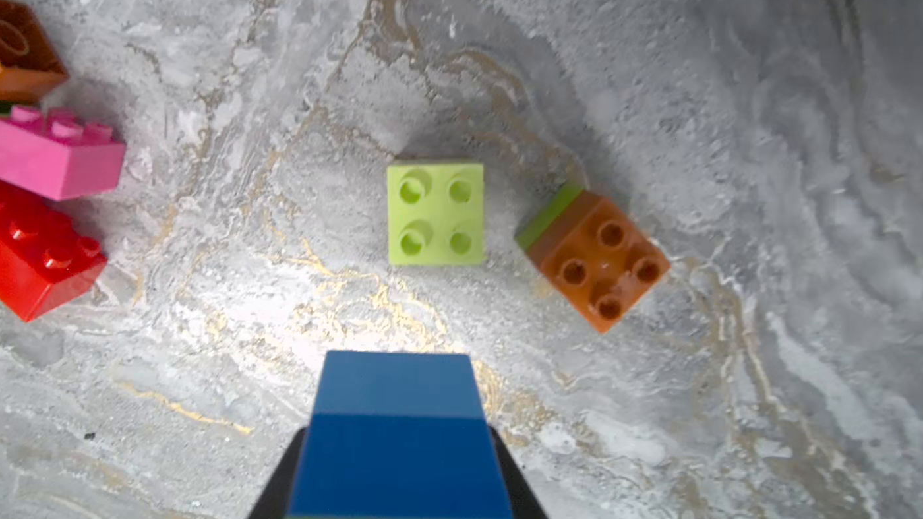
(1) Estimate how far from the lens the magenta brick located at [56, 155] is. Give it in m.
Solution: 0.158 m
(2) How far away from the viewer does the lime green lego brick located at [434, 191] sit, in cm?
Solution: 14.5 cm
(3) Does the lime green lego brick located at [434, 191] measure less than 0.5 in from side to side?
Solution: no
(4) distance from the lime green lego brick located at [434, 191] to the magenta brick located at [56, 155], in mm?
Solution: 134 mm
